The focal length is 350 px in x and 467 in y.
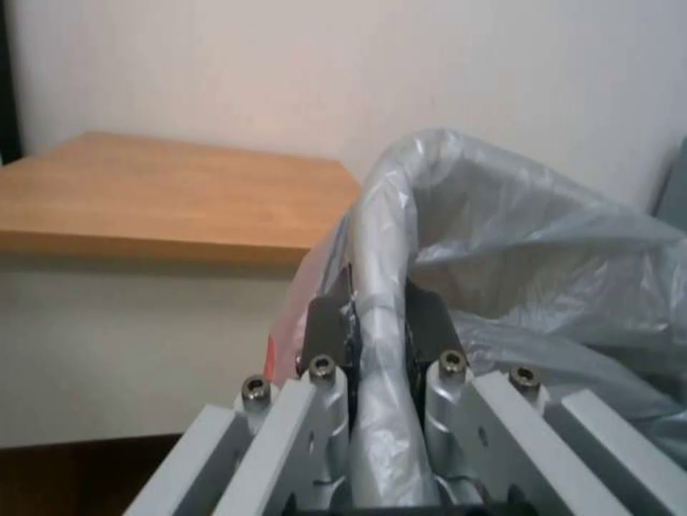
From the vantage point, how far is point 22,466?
35.4cm

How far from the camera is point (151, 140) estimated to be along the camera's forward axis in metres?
0.540

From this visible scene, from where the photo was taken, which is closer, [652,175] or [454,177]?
[454,177]

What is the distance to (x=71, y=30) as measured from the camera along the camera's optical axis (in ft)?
1.606

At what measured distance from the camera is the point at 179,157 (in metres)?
0.481

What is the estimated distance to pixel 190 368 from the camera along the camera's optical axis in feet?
1.105

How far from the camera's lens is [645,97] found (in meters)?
0.776

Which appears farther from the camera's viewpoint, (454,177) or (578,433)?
(454,177)

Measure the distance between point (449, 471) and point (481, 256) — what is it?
0.102 metres

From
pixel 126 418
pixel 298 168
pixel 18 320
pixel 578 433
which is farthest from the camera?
pixel 298 168

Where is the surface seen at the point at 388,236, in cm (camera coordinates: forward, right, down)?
(13.0, 1.7, -0.7)

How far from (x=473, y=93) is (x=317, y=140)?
31.5 centimetres

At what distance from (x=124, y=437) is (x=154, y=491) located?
34.0 centimetres

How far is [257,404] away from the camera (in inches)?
3.68

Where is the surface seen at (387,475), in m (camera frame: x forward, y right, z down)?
(0.091, 0.011, 0.042)

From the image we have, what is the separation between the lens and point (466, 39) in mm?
638

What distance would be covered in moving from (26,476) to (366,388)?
0.450 metres

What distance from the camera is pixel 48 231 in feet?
0.850

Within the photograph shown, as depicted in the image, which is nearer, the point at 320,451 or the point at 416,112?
the point at 320,451

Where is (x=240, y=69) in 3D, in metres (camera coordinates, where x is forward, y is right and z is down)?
(0.560, -0.168, -0.233)

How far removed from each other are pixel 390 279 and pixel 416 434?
0.040 meters

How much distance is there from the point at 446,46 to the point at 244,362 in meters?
0.549

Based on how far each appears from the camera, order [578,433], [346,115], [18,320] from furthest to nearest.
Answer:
[346,115] > [18,320] > [578,433]
